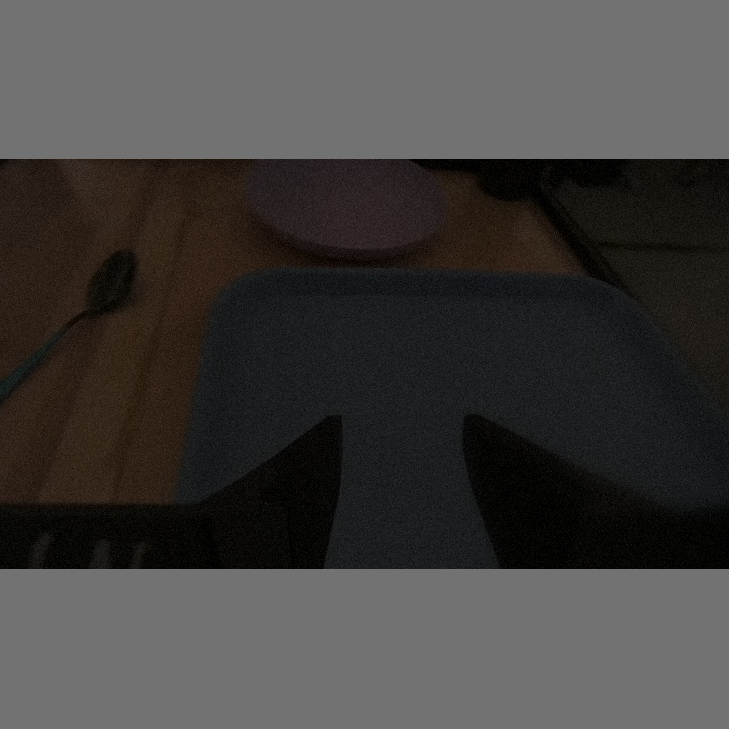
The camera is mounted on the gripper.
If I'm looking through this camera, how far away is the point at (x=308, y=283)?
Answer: 0.354 m
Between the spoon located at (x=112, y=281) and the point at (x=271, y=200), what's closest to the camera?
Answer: the spoon located at (x=112, y=281)
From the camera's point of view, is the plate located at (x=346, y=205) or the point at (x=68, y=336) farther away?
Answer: the plate located at (x=346, y=205)
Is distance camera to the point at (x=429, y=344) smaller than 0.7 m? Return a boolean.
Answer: true
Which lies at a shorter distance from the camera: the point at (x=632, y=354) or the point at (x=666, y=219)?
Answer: the point at (x=632, y=354)
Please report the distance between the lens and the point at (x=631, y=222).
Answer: 2.074 m
